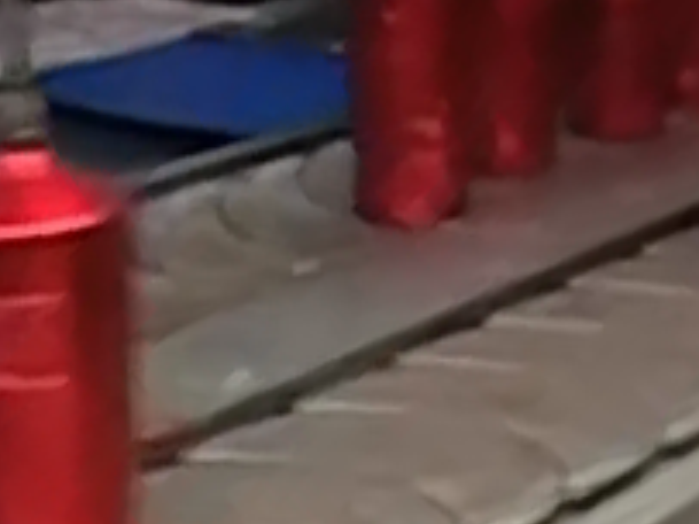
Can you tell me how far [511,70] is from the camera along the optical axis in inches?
50.93

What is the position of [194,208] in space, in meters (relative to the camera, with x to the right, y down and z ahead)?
(-0.090, -0.031, 1.230)

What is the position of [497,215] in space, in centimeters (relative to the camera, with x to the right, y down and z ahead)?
(8.8, -2.8, 124.1)

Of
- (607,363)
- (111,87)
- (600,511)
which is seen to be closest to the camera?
(600,511)

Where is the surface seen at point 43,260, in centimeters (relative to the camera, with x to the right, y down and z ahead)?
(-10.8, -0.1, 75.5)

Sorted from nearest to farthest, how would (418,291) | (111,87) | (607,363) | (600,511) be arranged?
(600,511)
(607,363)
(418,291)
(111,87)

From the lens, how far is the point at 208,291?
3.738ft

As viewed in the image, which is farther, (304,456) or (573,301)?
(573,301)

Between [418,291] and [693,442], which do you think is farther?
[418,291]

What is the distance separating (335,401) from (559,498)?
0.528ft

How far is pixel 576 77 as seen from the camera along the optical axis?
1399mm

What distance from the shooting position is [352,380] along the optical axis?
41.02 inches

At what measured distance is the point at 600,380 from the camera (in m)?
1.021

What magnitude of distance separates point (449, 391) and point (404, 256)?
0.198 metres

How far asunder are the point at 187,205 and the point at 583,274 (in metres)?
0.251

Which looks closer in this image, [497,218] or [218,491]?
[218,491]

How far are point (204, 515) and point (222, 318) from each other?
24.0 centimetres

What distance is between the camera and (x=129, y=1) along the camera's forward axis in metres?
1.727

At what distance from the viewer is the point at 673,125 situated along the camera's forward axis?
137.4 centimetres

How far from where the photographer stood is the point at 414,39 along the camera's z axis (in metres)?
1.181

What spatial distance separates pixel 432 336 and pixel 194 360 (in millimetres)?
138

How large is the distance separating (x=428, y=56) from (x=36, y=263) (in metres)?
0.495

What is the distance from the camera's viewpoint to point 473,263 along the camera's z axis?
1.191 m
